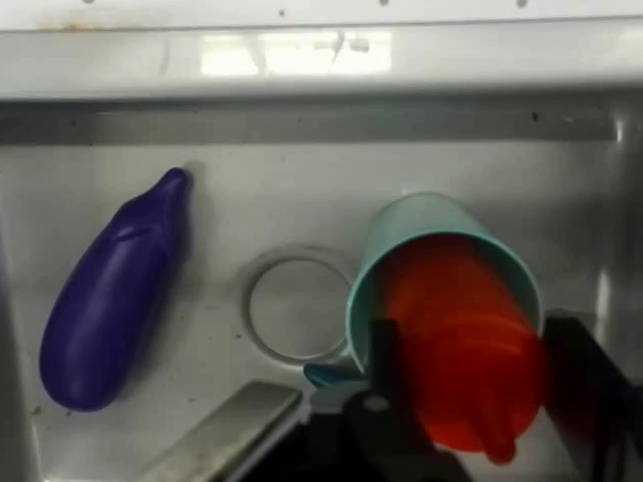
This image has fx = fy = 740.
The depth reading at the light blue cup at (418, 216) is 21 centimetres.
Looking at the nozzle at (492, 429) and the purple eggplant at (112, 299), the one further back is the purple eggplant.
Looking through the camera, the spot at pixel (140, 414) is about 28 centimetres away.
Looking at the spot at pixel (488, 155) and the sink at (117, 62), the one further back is the spot at pixel (488, 155).
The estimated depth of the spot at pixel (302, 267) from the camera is 26 centimetres.
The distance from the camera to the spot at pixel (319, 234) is 25 centimetres.
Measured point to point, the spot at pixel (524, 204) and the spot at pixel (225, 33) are 12 centimetres apart.
